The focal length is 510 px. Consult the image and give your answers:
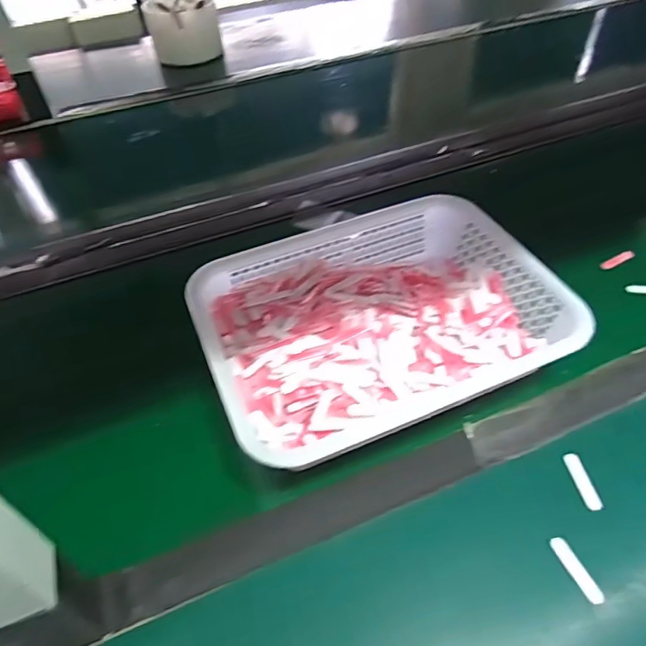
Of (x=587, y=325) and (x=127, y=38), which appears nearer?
(x=587, y=325)

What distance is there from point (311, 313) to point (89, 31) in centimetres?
124.7

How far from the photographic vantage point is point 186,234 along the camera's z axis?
2.426 ft

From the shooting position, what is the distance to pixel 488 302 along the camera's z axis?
59.4cm

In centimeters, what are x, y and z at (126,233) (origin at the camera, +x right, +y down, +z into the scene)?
(-29.8, -13.6, 76.9)

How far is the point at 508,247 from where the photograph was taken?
58.2 cm

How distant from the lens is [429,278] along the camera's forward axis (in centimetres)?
61.8

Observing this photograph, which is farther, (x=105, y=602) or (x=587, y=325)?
(x=587, y=325)

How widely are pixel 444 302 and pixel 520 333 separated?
0.090 m

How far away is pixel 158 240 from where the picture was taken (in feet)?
2.390

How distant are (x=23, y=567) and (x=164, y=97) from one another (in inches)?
41.17

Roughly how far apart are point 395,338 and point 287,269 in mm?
162

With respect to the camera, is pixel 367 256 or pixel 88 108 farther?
pixel 88 108

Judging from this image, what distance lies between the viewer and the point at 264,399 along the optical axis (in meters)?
0.479

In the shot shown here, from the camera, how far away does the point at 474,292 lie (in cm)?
60.3

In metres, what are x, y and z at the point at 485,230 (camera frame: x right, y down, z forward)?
(0.194, -0.110, 0.606)

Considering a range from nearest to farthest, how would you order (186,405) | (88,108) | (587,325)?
(587,325) < (186,405) < (88,108)

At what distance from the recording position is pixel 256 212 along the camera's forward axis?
768 mm

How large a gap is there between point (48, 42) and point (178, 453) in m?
1.230

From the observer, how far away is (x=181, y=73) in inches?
46.28

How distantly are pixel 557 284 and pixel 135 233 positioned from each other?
589 mm

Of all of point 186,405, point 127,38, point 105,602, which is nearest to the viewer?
point 105,602

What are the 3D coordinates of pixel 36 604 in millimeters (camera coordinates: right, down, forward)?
(-175, 171, 319)
